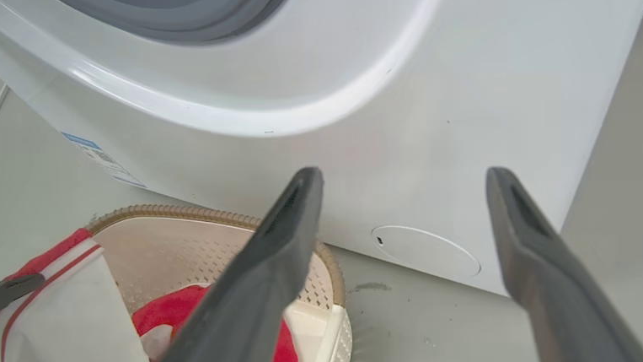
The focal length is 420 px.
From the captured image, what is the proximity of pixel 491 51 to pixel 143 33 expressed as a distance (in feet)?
0.920

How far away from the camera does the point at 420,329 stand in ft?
1.530

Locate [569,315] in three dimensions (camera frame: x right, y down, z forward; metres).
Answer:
(0.042, 0.023, 0.066)

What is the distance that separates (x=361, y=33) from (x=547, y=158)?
0.134m

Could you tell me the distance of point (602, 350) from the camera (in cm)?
5.9

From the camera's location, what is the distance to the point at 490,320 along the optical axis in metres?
0.446

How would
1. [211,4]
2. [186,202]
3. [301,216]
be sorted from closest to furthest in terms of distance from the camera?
[301,216] < [211,4] < [186,202]

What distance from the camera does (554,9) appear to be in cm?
15.3

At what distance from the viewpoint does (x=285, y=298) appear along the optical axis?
85 mm

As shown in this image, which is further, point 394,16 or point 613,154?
point 613,154

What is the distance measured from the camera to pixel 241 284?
0.260 feet

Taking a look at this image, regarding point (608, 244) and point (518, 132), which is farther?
point (608, 244)

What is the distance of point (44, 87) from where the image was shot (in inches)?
19.32

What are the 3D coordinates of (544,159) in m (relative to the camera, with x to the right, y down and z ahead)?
(0.133, -0.012, 0.229)

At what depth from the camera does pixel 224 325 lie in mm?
72

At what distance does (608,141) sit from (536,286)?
583mm

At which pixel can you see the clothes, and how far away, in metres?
[71,330], 0.362 metres

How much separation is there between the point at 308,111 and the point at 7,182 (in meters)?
0.759
